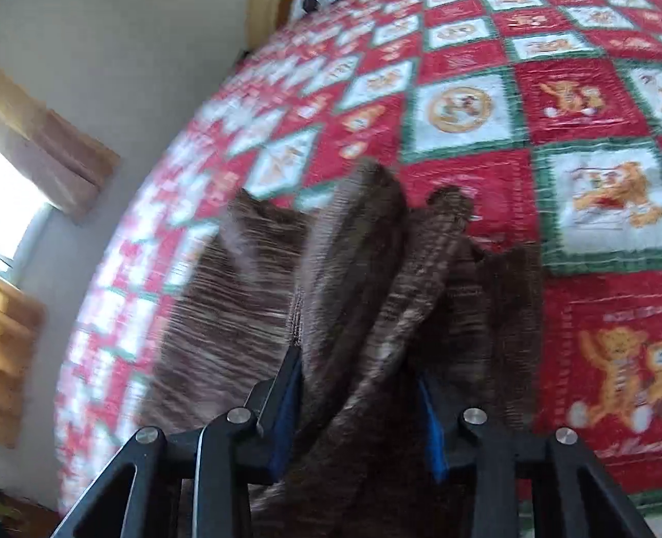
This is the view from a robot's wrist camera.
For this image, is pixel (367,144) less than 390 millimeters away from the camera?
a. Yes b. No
a. Yes
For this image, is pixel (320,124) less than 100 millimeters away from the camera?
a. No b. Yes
a. No
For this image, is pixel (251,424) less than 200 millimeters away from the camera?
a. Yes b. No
a. Yes
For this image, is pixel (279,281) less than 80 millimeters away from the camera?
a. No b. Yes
a. No
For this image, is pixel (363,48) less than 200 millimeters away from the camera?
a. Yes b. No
b. No
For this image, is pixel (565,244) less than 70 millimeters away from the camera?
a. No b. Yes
a. No
